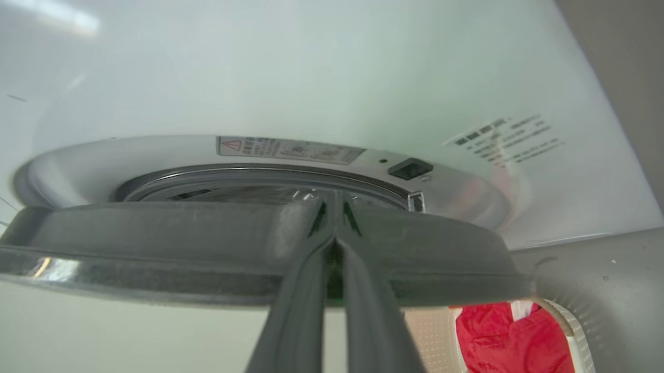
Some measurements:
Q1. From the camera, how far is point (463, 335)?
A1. Estimated at 504 mm.

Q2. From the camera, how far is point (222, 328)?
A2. Estimated at 460 mm.

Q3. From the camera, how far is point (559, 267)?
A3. Estimated at 432 mm.

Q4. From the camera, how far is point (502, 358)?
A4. Estimated at 433 mm.

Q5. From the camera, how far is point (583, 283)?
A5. Estimated at 407 mm.

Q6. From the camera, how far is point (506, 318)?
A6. Estimated at 457 mm.

